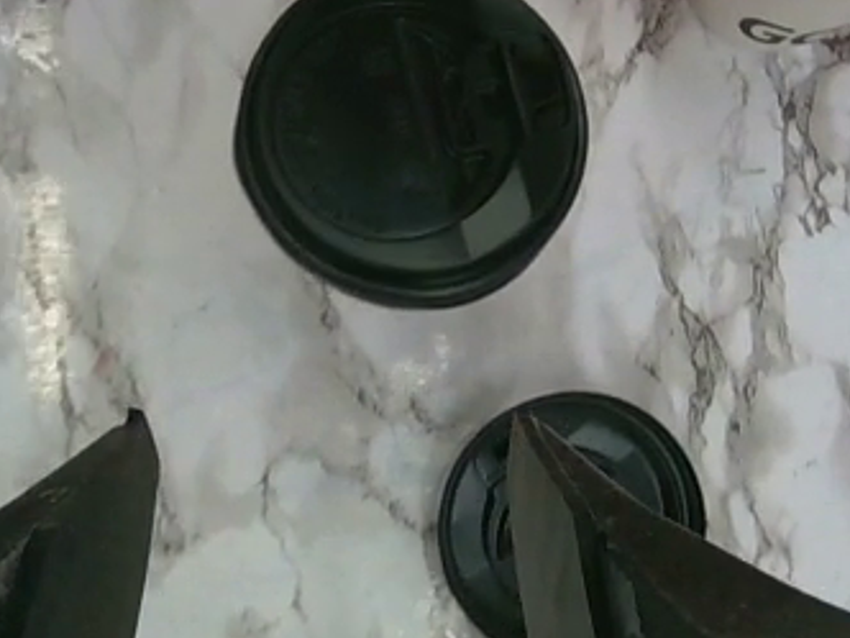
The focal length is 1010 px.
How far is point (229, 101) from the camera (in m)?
0.368
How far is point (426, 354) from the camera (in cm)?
36.1
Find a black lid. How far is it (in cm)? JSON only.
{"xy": [410, 111], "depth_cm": 24.6}
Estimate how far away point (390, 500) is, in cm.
35.5
